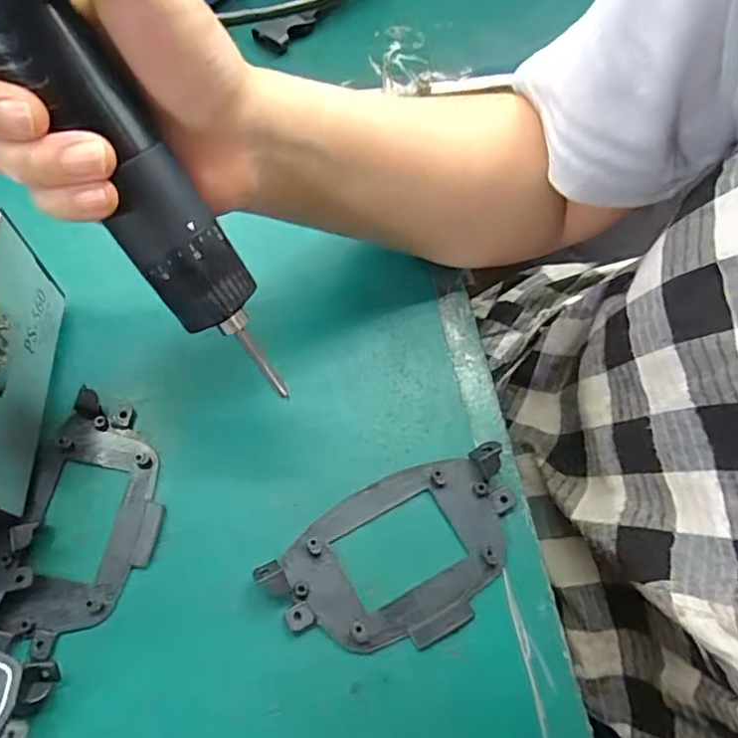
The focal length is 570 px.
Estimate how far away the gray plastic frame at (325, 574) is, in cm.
25.6
